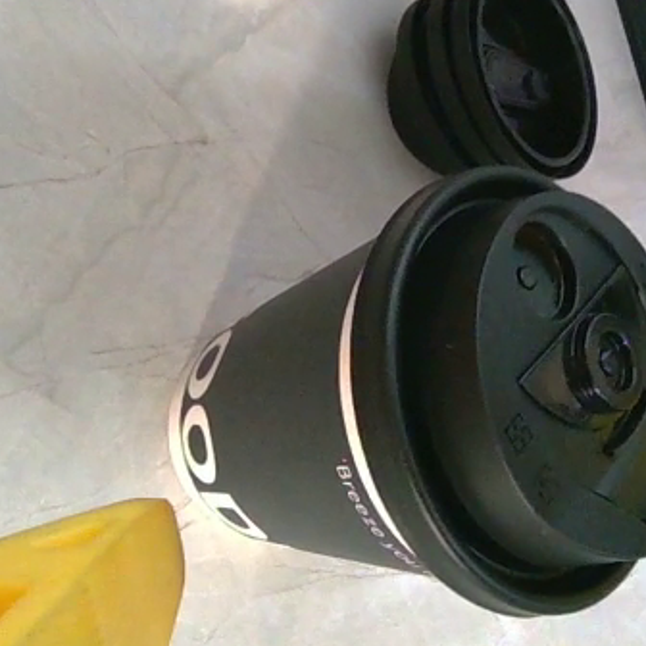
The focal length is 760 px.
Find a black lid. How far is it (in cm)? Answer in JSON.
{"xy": [550, 391], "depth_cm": 13.1}
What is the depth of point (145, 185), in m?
0.220
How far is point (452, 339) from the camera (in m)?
0.124
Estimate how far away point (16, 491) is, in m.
0.178
